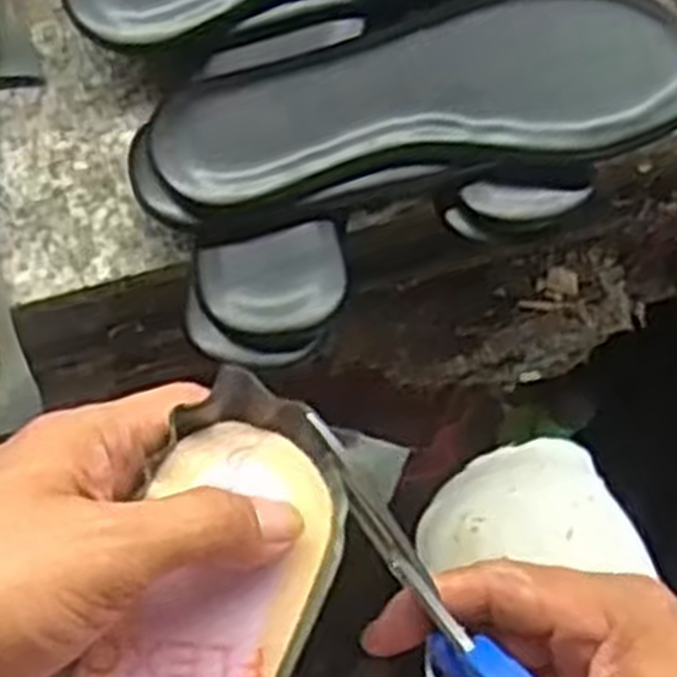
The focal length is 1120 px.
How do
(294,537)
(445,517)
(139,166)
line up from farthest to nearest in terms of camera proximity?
(445,517) → (139,166) → (294,537)

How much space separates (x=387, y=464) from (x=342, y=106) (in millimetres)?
219

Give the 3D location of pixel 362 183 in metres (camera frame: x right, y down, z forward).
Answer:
(0.010, -0.070, 0.515)

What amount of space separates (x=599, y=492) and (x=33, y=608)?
0.390 metres

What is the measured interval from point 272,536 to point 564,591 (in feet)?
0.334

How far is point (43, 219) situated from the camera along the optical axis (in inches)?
21.01

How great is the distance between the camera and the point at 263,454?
352 millimetres

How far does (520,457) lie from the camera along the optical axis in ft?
2.061

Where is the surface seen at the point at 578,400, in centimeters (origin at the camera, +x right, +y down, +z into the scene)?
(17.9, 4.7, 84.7)

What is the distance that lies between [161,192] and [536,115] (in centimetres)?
17.1

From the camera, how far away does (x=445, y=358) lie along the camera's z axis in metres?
0.627

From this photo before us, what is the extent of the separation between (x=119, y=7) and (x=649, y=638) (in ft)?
1.159

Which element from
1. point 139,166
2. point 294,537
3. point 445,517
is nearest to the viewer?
point 294,537

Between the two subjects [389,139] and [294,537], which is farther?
[389,139]

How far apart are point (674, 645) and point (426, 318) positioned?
0.967ft

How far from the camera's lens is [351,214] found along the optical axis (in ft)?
1.807

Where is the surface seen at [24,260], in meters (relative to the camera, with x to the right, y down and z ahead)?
(-0.148, -0.036, 0.525)

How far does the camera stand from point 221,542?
313mm

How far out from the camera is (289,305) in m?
0.492

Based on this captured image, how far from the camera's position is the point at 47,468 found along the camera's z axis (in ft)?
0.998

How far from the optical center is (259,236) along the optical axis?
50.8 centimetres

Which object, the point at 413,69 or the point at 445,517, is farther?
the point at 445,517
